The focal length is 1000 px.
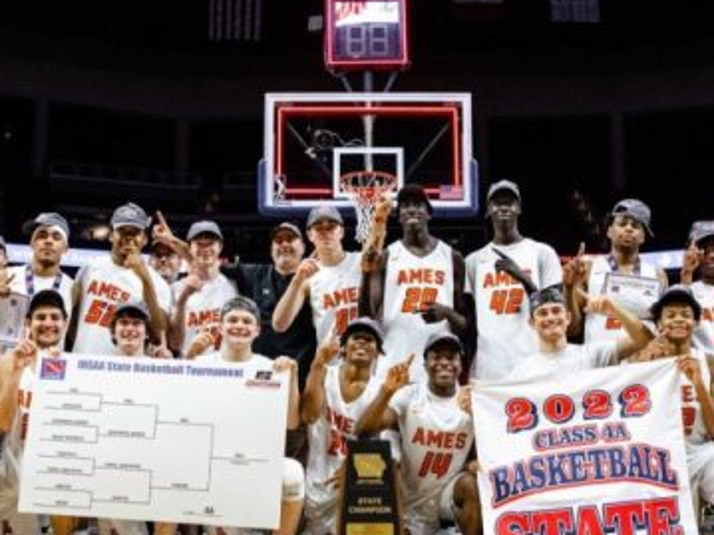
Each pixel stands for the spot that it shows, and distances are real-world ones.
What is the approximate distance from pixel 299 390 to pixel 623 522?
206 centimetres

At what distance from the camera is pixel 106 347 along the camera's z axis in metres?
6.40

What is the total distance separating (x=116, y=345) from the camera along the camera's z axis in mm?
6298

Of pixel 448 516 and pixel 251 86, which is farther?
pixel 251 86

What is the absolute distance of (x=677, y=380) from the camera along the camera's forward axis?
5070 millimetres

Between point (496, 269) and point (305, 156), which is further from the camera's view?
point (305, 156)

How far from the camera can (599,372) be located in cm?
516

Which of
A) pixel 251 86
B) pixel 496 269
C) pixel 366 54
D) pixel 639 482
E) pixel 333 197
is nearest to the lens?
pixel 639 482

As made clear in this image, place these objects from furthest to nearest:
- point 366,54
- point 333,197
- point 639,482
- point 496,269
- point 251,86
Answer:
1. point 251,86
2. point 366,54
3. point 333,197
4. point 496,269
5. point 639,482

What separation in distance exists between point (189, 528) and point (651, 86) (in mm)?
19883

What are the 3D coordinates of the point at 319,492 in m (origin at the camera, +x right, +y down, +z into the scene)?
(-0.22, 1.30, 5.70)

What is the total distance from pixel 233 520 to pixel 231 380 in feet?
2.47

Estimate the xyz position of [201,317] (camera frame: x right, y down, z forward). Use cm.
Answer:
(-105, 34, 685)

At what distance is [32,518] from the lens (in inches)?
220

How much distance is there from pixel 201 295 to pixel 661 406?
10.7 ft

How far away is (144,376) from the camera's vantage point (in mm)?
5493

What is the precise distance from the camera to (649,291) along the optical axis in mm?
6144

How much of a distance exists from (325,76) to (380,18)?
6768mm

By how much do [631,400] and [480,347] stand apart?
4.12 feet

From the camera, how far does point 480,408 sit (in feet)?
17.1

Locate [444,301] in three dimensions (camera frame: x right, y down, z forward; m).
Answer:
(0.54, 0.21, 6.16)

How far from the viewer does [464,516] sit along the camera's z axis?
5.30 metres
